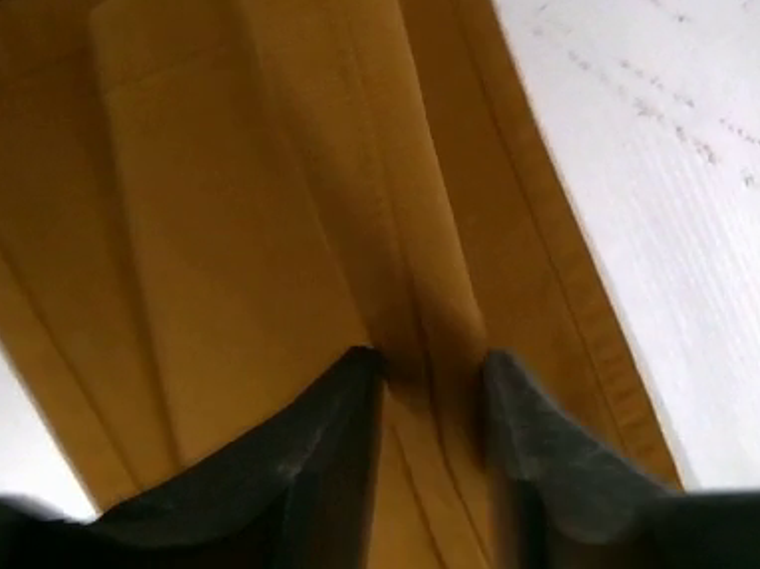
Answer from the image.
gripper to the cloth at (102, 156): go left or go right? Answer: Left.
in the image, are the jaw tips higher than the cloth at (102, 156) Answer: No.
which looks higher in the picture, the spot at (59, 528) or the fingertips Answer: The fingertips.
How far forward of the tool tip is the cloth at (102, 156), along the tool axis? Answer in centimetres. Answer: 9.0 cm.
